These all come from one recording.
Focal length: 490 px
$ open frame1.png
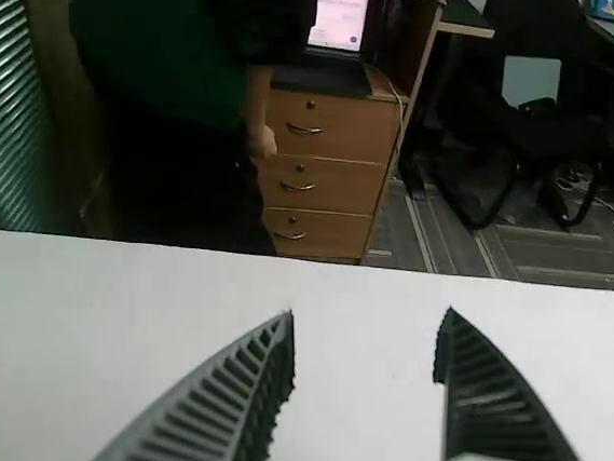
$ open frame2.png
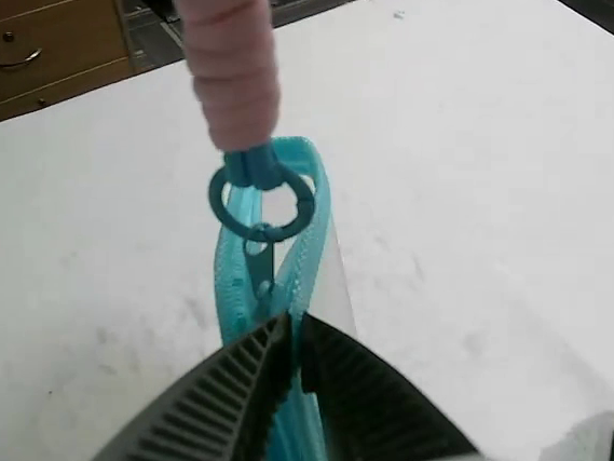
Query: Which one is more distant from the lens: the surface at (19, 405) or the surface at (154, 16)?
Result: surface at (154, 16)
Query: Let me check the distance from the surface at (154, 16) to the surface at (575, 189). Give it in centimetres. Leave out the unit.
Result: 164
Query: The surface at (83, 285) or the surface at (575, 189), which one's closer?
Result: surface at (83, 285)
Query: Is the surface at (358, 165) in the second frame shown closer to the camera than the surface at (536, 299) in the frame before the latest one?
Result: yes
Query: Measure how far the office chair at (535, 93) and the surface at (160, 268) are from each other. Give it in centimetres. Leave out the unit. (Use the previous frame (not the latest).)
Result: 147
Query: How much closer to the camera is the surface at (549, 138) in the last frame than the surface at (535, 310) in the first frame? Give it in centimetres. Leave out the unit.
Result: 7
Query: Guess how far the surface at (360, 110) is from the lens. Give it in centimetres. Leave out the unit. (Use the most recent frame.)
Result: 50
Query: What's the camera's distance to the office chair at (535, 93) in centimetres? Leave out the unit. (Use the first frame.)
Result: 158
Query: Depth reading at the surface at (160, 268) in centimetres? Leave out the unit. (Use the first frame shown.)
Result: 52
